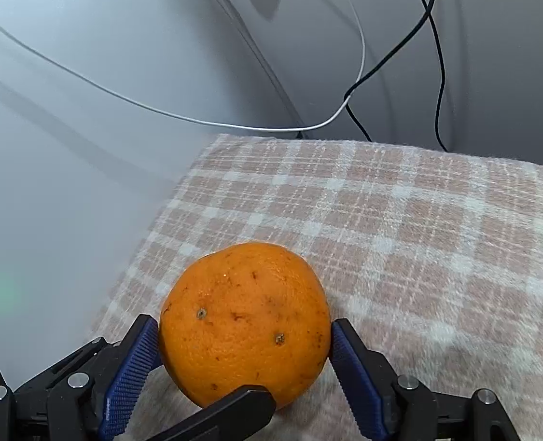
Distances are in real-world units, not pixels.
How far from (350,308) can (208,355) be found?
0.087 m

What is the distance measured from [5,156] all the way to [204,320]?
21.8 cm

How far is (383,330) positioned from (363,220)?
2.71 inches

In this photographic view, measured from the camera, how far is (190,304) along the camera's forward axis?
10.0 centimetres

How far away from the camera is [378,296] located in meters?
0.146

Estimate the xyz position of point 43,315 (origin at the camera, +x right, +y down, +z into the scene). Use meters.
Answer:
(-0.203, 0.082, 0.199)

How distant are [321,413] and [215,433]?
77 millimetres

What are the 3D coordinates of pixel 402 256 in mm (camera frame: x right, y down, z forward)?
(73, 18, 152)

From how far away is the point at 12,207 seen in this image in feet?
0.566

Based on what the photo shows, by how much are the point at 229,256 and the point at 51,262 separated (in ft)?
0.656

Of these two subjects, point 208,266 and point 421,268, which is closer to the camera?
point 208,266

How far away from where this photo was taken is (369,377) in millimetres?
76

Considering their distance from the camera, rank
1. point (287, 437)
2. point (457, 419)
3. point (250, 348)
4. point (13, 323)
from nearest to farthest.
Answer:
point (457, 419) < point (250, 348) < point (287, 437) < point (13, 323)

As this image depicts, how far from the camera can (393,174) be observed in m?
0.183

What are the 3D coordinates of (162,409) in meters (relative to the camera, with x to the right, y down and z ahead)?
(-0.069, 0.123, 0.155)

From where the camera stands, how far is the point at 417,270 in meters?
0.143

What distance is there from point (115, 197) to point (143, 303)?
103mm

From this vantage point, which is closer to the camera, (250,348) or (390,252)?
(250,348)

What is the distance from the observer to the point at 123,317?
224mm

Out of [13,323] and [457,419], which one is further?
[13,323]

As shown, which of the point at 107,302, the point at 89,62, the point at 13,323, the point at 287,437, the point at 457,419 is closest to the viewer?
the point at 457,419

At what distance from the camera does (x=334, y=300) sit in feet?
0.515

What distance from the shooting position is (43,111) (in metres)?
0.181
